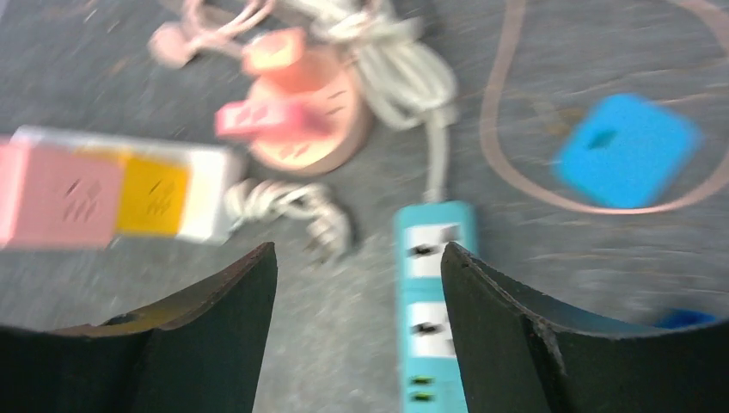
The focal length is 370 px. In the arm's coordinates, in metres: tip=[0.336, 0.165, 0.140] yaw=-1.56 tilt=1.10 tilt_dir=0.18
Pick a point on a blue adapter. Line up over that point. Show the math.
Blue adapter: at (627, 151)
Where the gripper would land: (410, 259)
Error right in the image ≈ 0.135 m
Error up in the image ≈ 0.064 m
Image right, in the arm's axes = (cos(yaw), sin(yaw)) = (cos(-1.56), sin(-1.56)) = (0.011, -1.000)
Image up, in the arm's axes = (-sin(yaw), cos(yaw)) = (1.000, 0.011)
Move = error right · image right + error up · image up = 0.135 · (0.011, -1.000) + 0.064 · (1.000, 0.011) = (0.065, -0.134) m
Target = tip + move = (0.336, 0.165) + (0.065, -0.134) = (0.401, 0.031) m
Distance to move = √(0.065² + (-0.134)²) = 0.149 m
Lined up before moving (within 0.02 m)? 0.149 ≥ 0.02, so no
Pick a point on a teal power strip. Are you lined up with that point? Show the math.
Teal power strip: at (431, 293)
Where the gripper would land: (410, 259)
Error right in the image ≈ 0.013 m
Error up in the image ≈ -0.022 m
Image right, in the arm's axes = (cos(yaw), sin(yaw)) = (cos(-1.56), sin(-1.56)) = (0.011, -1.000)
Image up, in the arm's axes = (-sin(yaw), cos(yaw)) = (1.000, 0.011)
Move = error right · image right + error up · image up = 0.013 · (0.011, -1.000) + (-0.022) · (1.000, 0.011) = (-0.022, -0.013) m
Target = tip + move = (0.336, 0.165) + (-0.022, -0.013) = (0.314, 0.152) m
Distance to move = √((-0.022)² + (-0.013)²) = 0.026 m
Lined up (within 0.02 m)? 0.026 ≥ 0.02, so no
